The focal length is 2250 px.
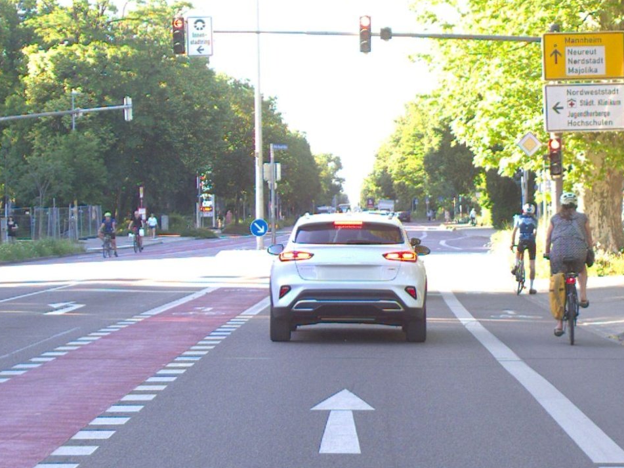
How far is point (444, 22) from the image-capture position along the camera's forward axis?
51.4 meters

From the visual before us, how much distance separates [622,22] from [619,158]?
317cm

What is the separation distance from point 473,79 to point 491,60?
3.35m

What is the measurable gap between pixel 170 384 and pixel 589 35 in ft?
104

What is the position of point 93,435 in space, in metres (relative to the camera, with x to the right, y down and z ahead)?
(-1.44, 1.32, 14.78)

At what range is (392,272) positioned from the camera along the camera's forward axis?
2508 centimetres

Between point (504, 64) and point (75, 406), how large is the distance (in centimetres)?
3569

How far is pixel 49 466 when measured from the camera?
514 inches

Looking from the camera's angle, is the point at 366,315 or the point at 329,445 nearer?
the point at 329,445

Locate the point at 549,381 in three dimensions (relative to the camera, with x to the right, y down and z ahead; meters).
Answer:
(2.02, 1.25, 19.14)

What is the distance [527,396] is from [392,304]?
733 centimetres

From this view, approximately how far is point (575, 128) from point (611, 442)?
3525cm

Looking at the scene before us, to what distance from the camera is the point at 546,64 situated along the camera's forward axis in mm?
51578

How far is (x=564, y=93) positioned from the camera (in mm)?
48770

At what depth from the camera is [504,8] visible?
54.7 m

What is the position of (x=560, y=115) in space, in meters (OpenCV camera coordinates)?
(5.80, -2.75, 52.49)

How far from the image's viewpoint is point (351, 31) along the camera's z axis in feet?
164

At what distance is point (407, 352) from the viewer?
23.7m

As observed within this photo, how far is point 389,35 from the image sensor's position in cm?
4966
